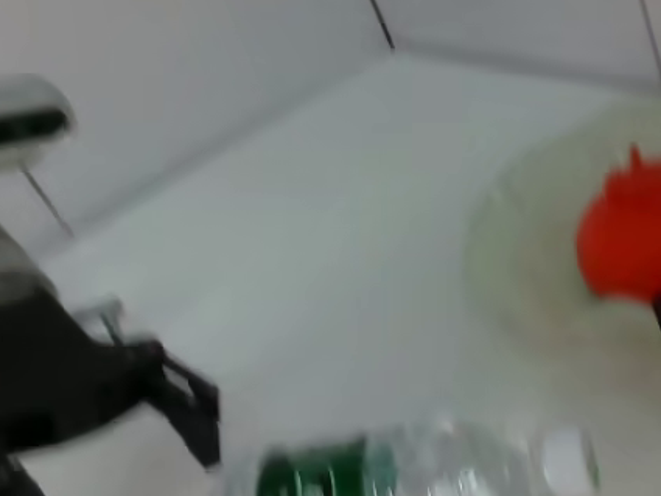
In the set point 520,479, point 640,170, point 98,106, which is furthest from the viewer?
point 98,106

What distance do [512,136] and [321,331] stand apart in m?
0.245

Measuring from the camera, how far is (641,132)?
58.4 cm

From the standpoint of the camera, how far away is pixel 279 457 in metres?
0.453

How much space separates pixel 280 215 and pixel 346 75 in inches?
11.31

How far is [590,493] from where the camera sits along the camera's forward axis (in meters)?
0.392

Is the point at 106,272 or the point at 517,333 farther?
the point at 106,272

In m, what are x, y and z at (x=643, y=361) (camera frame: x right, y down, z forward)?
(0.161, 0.059, 0.480)

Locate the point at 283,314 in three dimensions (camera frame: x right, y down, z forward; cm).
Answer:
(-3.3, 4.8, 67.0)

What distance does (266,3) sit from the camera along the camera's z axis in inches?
38.71

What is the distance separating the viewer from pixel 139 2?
3.057 ft

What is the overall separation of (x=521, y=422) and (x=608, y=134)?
0.209 m

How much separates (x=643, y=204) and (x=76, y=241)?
2.034 feet

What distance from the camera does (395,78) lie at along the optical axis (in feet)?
3.161

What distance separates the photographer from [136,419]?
2.085 feet

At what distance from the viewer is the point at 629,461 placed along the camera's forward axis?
0.431 meters

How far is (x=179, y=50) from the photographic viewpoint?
3.160 ft

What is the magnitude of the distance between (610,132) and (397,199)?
20.0 centimetres

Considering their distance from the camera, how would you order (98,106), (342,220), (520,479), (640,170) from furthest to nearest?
1. (98,106)
2. (342,220)
3. (640,170)
4. (520,479)

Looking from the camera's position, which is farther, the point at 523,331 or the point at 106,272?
the point at 106,272

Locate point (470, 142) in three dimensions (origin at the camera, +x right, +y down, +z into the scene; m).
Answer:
(0.116, -0.088, 0.773)

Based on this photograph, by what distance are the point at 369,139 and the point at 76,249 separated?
1.011 feet
